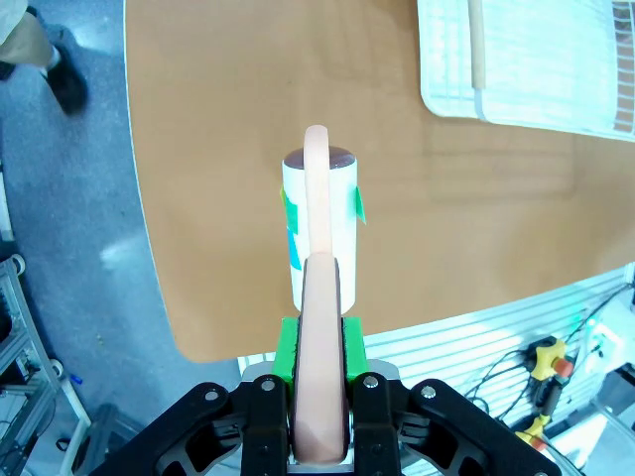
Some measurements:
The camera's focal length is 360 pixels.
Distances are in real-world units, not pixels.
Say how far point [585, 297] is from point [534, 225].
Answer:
About 393 millimetres apart.
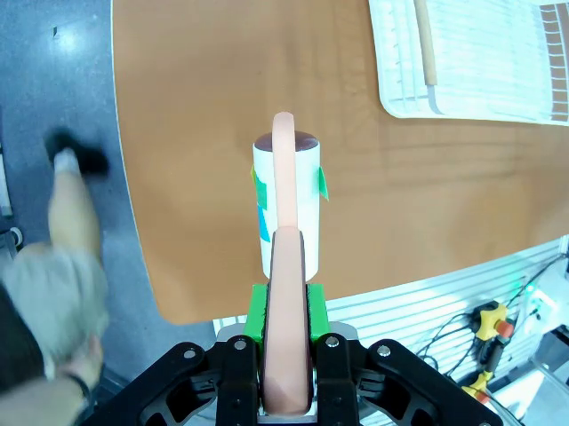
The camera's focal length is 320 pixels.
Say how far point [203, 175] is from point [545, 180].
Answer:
About 669 millimetres apart.
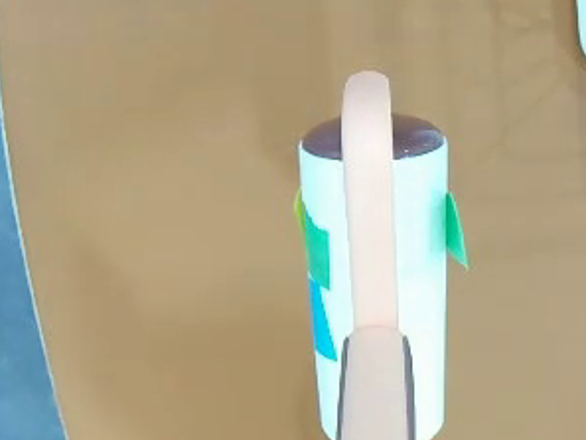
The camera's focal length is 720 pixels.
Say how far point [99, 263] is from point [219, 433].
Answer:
About 130 millimetres apart.
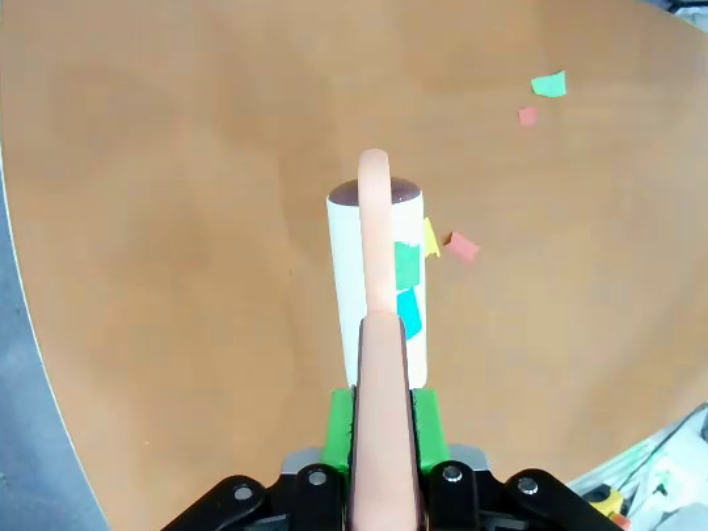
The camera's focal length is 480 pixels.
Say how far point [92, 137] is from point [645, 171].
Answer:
About 512 millimetres apart.
